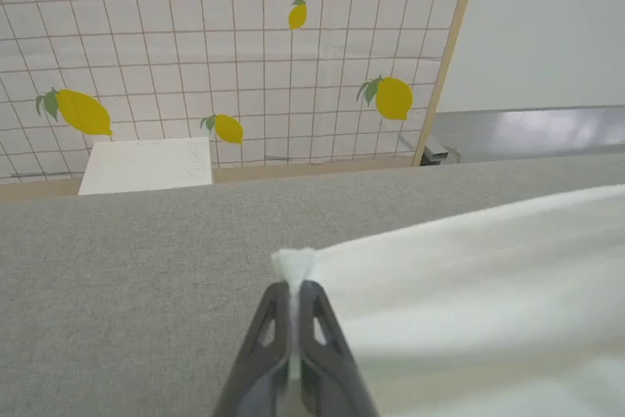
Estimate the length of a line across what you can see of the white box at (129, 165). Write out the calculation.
Physical span ≈ 22.5 cm
Opposite edges: (86, 168), (210, 160)
Span in the image = √((210 − 86)² + (168 − 160)²) = 124 px
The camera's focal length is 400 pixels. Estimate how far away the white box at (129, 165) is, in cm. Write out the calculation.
Depth = focal length × physical span ÷ span in the image = 400 × 22.5 ÷ 124 = 72.6 cm
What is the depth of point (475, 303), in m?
0.199
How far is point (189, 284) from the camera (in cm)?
24.9
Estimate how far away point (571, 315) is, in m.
0.208
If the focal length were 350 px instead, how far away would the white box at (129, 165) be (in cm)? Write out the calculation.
Depth = focal length × physical span ÷ span in the image = 350 × 22.5 ÷ 124 = 63.5 cm
